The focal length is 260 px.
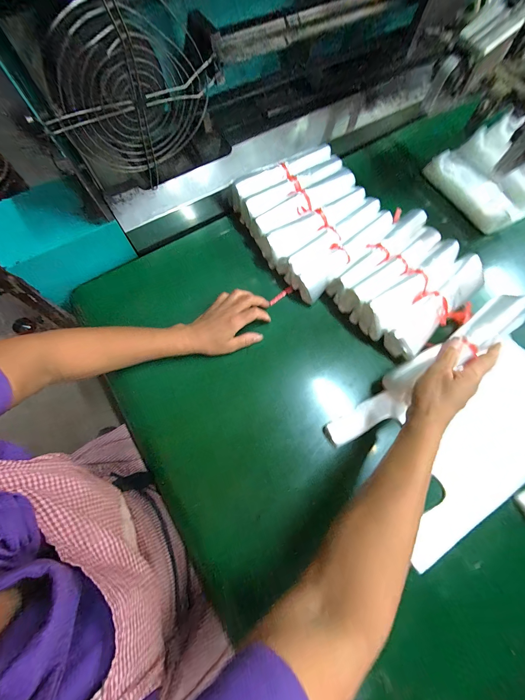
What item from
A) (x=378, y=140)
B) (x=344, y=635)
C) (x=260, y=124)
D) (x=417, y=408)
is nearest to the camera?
(x=344, y=635)

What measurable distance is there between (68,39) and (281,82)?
296mm

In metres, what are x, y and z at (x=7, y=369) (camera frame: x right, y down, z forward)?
(-0.291, 0.022, 0.292)

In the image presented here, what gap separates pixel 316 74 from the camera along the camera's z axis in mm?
415

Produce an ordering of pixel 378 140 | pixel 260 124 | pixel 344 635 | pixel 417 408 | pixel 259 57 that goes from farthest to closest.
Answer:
pixel 378 140
pixel 260 124
pixel 259 57
pixel 417 408
pixel 344 635

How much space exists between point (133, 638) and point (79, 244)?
0.468m

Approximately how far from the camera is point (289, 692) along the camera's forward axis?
0.167m

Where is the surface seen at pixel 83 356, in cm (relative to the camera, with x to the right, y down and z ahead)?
(-23.4, 0.8, 33.4)

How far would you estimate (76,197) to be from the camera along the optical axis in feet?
1.319

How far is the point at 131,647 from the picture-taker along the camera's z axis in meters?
0.189

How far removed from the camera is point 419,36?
1.370 ft

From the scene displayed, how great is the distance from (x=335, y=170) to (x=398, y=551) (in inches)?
21.94

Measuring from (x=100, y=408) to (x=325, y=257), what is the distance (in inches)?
42.24

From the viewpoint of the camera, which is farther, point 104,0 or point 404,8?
point 404,8

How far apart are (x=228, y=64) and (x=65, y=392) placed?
1109 millimetres

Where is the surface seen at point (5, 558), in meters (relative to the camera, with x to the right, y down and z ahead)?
(-0.169, 0.138, 0.169)

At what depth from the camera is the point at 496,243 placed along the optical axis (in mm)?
578

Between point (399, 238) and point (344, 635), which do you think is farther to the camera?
point (399, 238)

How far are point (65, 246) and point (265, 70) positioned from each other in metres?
0.385

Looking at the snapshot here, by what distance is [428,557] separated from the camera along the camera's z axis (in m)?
0.321

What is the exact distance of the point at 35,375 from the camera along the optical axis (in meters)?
0.311

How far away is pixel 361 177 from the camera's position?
1.930ft

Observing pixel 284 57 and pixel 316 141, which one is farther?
pixel 316 141
